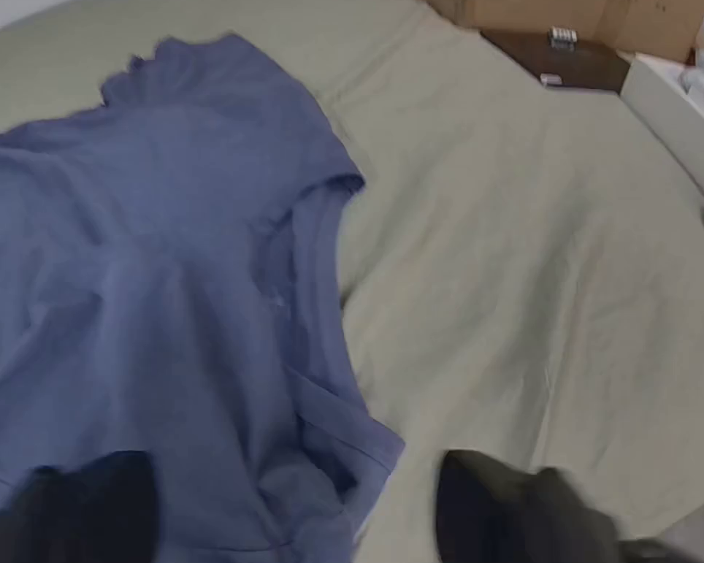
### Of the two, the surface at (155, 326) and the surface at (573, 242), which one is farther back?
the surface at (573, 242)

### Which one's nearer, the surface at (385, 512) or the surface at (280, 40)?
the surface at (385, 512)

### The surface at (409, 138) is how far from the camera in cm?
34.6 cm

